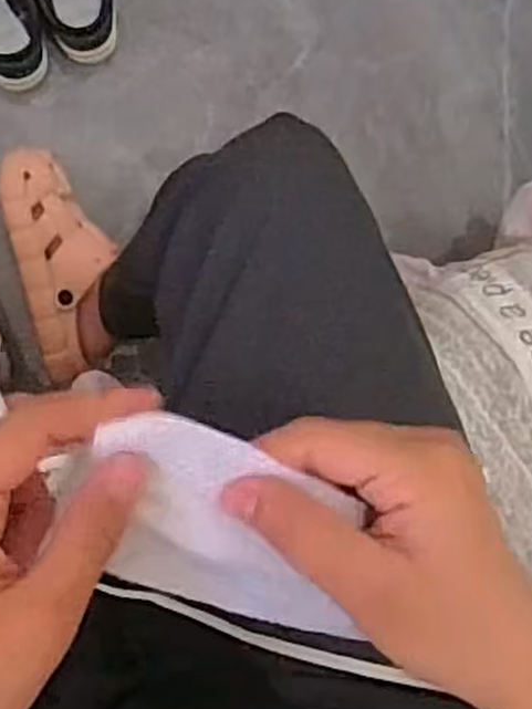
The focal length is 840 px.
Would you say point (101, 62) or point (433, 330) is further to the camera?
point (101, 62)

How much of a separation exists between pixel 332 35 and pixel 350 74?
49mm

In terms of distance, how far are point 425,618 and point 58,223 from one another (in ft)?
2.11

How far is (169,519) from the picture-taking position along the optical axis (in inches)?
10.57

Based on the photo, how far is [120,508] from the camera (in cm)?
25.6

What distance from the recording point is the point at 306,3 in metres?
0.95

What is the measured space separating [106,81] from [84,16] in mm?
76

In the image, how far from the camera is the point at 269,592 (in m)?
0.29

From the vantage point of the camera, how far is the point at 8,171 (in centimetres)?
80.4

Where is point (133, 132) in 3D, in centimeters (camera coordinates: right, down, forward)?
(-15.0, -25.2, 92.9)

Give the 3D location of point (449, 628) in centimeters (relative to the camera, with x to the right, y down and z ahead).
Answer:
(5.1, 7.6, 25.3)

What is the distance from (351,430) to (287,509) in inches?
1.19

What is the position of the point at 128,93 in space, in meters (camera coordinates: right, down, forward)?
(-0.156, -0.298, 0.928)

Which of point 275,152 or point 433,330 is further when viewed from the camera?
point 433,330

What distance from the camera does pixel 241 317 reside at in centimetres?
46.2

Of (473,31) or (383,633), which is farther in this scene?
(473,31)

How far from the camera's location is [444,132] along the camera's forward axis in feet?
3.21

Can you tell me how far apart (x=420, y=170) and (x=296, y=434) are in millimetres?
770

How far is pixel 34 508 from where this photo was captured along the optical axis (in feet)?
0.89

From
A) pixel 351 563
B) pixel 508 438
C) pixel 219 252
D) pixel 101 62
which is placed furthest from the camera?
pixel 101 62

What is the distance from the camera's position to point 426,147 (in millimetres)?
974

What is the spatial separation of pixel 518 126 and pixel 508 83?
0.170 feet

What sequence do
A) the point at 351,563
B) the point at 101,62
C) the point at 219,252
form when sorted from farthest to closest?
the point at 101,62 → the point at 219,252 → the point at 351,563
